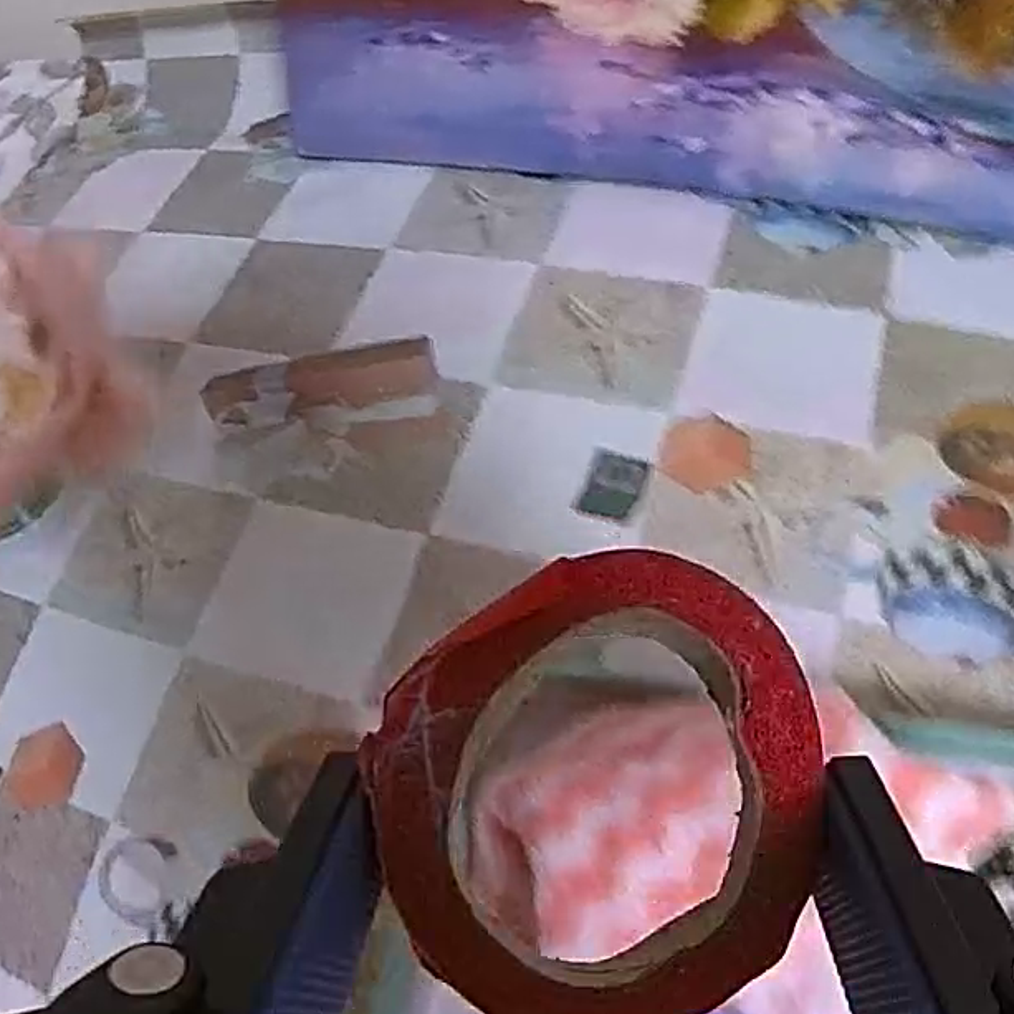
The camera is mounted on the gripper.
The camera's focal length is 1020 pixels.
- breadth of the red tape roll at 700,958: 5.5 centimeters.
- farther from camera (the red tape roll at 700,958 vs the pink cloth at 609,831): The pink cloth.
